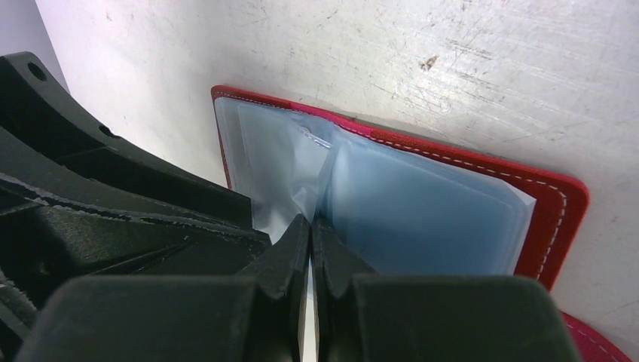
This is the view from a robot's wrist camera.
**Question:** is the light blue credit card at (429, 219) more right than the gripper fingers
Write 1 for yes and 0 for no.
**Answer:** 1

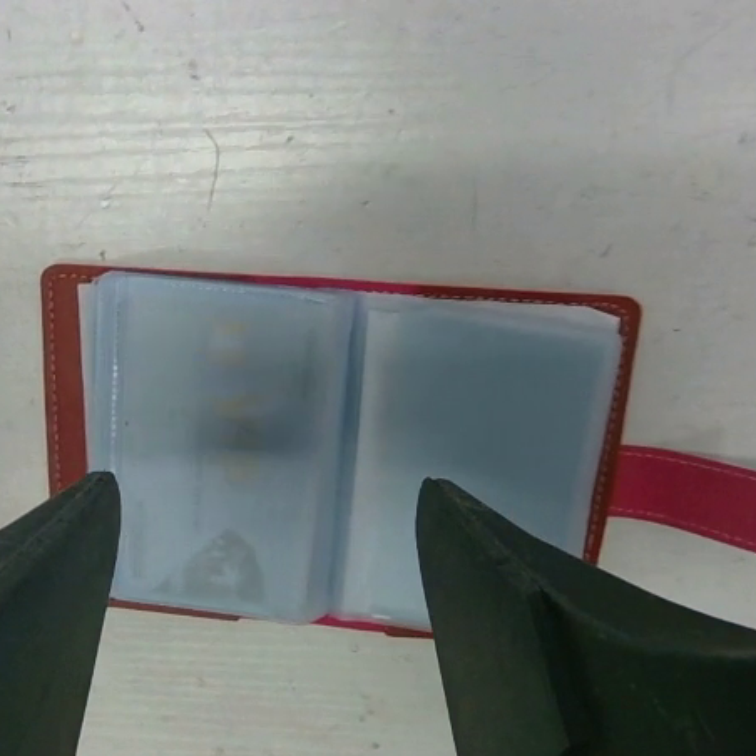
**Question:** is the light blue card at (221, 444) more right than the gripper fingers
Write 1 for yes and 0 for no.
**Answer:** 0

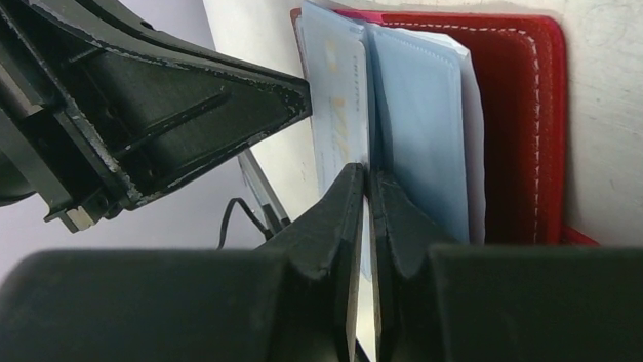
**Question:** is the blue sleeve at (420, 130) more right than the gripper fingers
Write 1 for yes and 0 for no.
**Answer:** 1

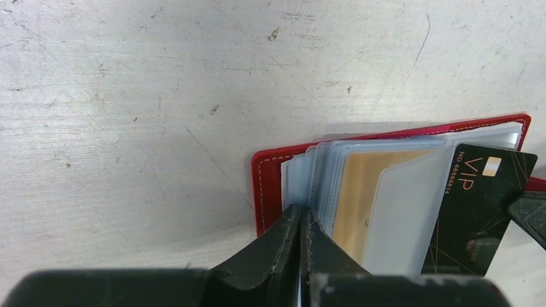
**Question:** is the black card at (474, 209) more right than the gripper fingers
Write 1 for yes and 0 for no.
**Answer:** 1

